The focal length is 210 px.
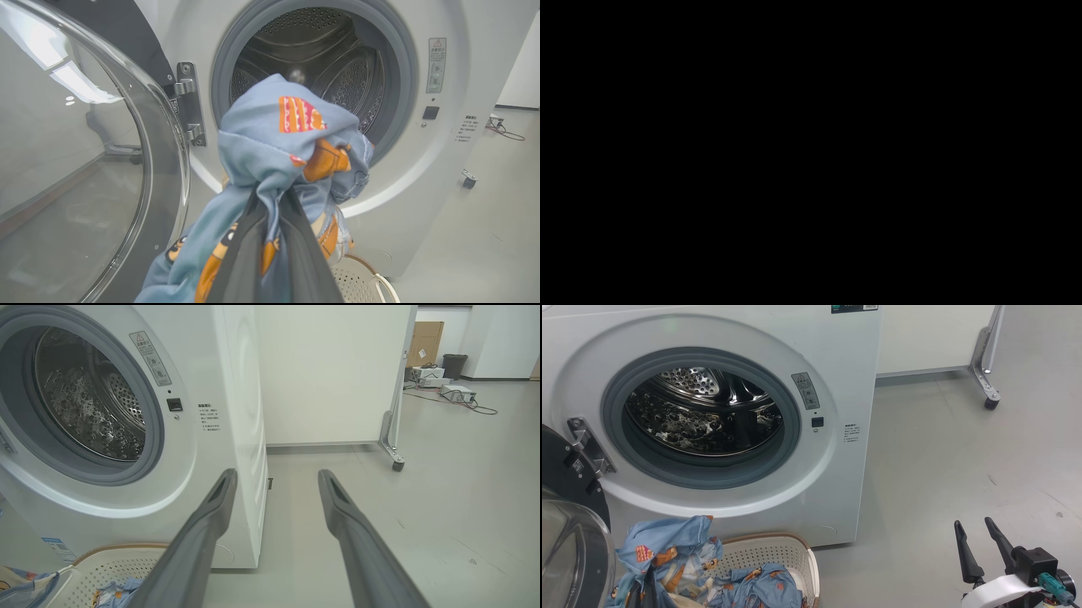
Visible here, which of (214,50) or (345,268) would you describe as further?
(345,268)

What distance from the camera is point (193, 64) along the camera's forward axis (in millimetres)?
278

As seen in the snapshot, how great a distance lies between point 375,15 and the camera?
24.3cm

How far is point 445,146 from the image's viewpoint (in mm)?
306

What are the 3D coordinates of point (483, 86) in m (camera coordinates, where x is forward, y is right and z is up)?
(0.267, 0.289, 0.080)

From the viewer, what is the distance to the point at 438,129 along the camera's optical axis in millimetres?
307

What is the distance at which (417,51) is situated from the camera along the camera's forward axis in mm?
274

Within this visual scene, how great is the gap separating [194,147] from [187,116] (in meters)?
0.056

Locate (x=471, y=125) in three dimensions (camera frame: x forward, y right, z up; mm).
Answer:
(289, 290, 29)

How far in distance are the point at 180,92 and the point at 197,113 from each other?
0.039 m

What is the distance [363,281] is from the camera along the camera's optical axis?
0.385m

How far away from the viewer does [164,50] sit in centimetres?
26.7

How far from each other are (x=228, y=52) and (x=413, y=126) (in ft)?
0.969

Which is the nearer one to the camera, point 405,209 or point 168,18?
point 168,18

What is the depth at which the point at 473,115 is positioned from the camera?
0.283 m

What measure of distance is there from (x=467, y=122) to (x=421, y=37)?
0.465ft

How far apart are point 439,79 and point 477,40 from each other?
0.061m

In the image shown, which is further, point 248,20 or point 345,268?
point 345,268

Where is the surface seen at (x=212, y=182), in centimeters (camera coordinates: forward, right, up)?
(35.7, -9.8, -6.5)

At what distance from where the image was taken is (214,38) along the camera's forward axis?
26.5cm

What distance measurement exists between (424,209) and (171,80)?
0.449 meters
